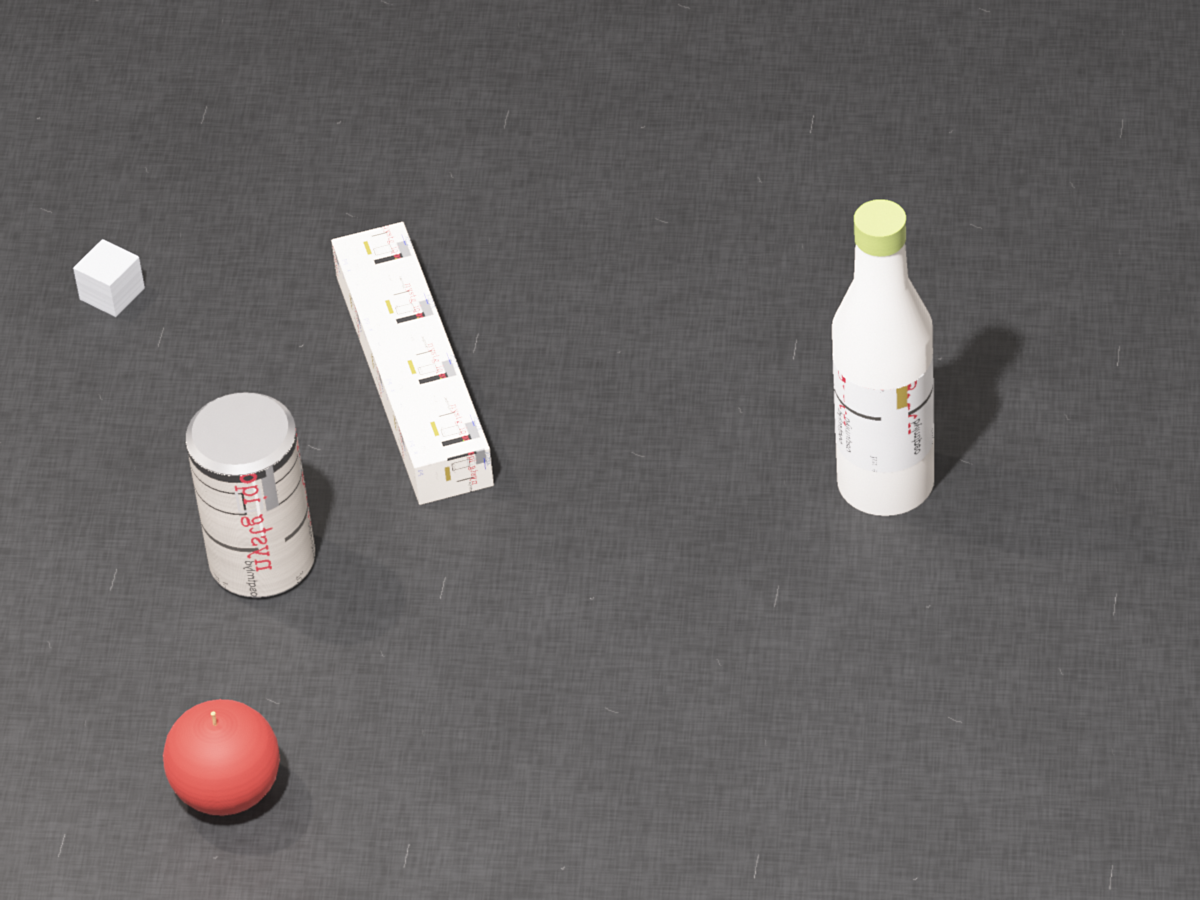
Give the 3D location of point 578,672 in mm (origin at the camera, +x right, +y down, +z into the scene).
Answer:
(-13, 134, 2885)

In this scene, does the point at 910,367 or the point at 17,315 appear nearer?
the point at 910,367

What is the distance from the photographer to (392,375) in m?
3.007

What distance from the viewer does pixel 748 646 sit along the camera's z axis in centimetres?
289.0

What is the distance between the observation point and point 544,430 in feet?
9.899

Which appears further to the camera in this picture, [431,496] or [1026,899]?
[431,496]

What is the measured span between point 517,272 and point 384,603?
0.288m

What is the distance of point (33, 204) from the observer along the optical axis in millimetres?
3179

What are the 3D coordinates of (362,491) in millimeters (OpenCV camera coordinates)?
(-148, 26, 2992)

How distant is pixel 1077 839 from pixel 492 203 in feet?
2.108

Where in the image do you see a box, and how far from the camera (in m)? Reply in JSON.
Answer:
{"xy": [412, 364], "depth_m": 3.012}

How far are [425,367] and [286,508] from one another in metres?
0.170

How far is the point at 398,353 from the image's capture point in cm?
301.9

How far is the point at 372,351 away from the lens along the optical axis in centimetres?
302.3

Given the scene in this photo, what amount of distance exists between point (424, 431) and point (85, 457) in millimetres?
223

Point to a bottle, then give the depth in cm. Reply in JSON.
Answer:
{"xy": [883, 373], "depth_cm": 285.7}

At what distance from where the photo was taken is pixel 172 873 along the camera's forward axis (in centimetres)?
280.2

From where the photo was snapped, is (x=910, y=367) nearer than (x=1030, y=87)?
Yes

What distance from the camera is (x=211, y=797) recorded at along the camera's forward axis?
279.1 centimetres
